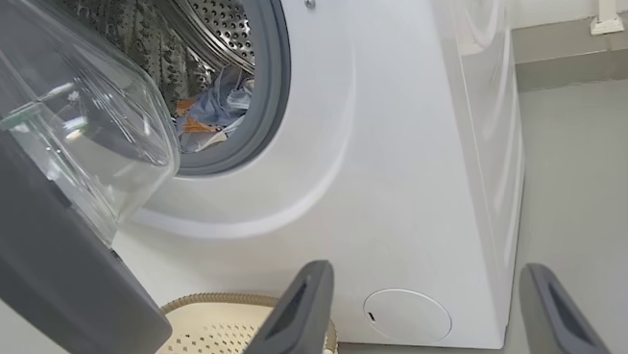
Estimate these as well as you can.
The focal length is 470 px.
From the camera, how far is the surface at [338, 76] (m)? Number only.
0.382
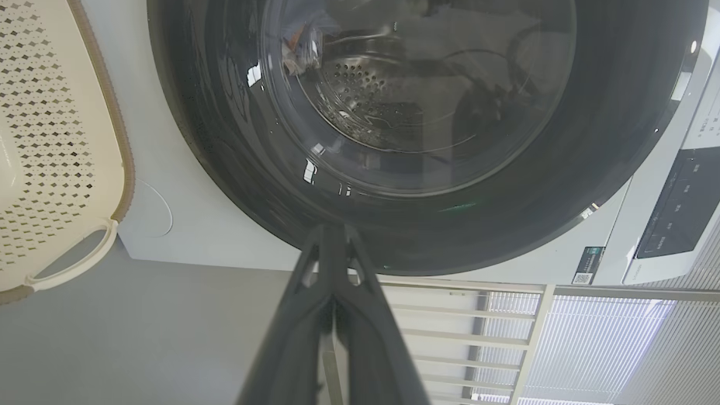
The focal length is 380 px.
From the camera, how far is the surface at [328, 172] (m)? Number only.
0.411
